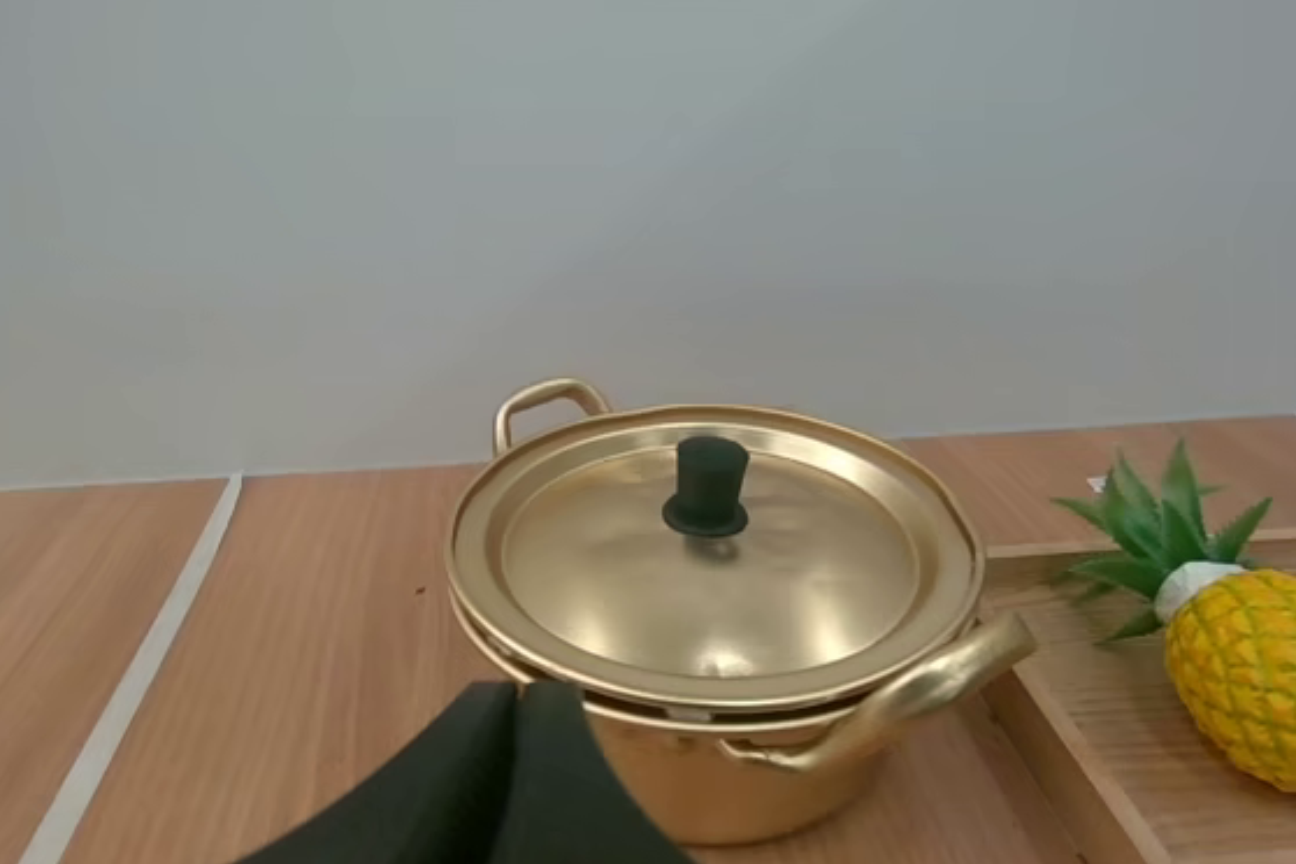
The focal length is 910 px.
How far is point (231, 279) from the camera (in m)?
0.432
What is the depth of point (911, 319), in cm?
47.8
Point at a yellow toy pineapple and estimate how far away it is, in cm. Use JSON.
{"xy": [1257, 637], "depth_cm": 26.4}
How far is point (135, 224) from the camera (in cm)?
41.4
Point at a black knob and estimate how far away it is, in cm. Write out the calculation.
Location: (704, 507)
Edges: (704, 535), (707, 438)
Span in pixels = sqrt((707 - 704)**2 + (535 - 438)**2) = 97 px
Actual span ~ 3.0 cm
Depth = focal length * actual span / span in pixels = 910 * 3.0 / 97 = 28.1 cm
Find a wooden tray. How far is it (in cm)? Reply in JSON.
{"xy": [1199, 851], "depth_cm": 25.9}
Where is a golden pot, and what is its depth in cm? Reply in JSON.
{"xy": [751, 579], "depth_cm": 26.6}
